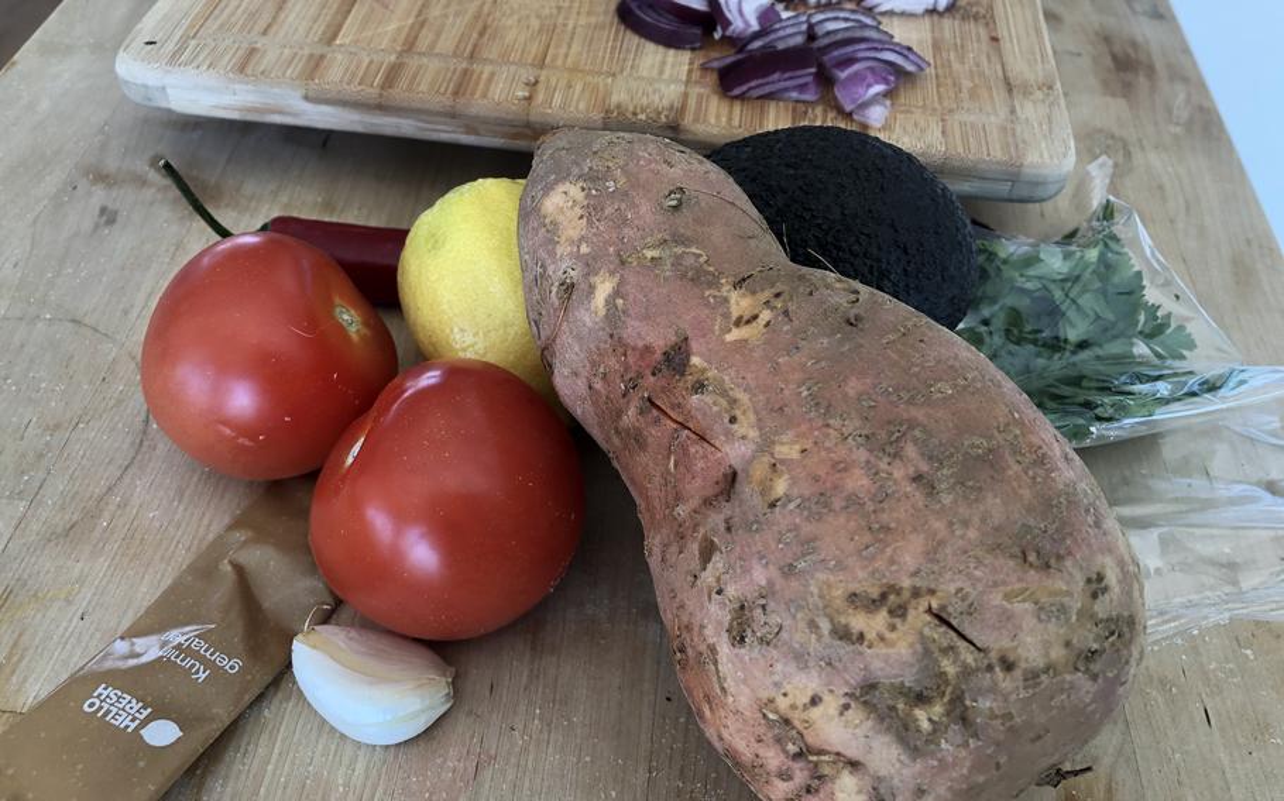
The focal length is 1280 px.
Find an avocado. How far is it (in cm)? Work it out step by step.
Location: (861, 213)
Edge pixels: (728, 143), (974, 281)
Size in the image = √((974 − 728)² + (281 − 143)²) = 282 px
Actual size ≈ 7.4 cm
Distance = focal length × actual size / size in the image = 1280 × 7.4 / 282 = 33.6 cm
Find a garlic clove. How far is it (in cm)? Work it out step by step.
Location: (371, 681)
Edge pixels: (291, 656), (449, 707)
Size in the image = √((449 − 291)² + (707 − 656)²) = 166 px
Actual size ≈ 4.0 cm
Distance = focal length × actual size / size in the image = 1280 × 4.0 / 166 = 30.8 cm
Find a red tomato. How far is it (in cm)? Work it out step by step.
Location: (449, 504)
Edge pixels: (370, 616), (528, 388)
Size in the image = √((528 − 370)² + (616 − 388)²) = 277 px
Actual size ≈ 6.8 cm
Distance = focal length × actual size / size in the image = 1280 × 6.8 / 277 = 31.4 cm
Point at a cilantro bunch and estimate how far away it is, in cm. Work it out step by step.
Location: (1080, 332)
Edge pixels: (978, 253), (1181, 399)
Size in the image = √((1181 − 978)² + (399 − 253)²) = 250 px
Actual size ≈ 7.3 cm
Distance = focal length × actual size / size in the image = 1280 × 7.3 / 250 = 37.4 cm
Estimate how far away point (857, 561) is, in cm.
24.9
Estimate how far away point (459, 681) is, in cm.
32.5
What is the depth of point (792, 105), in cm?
42.5
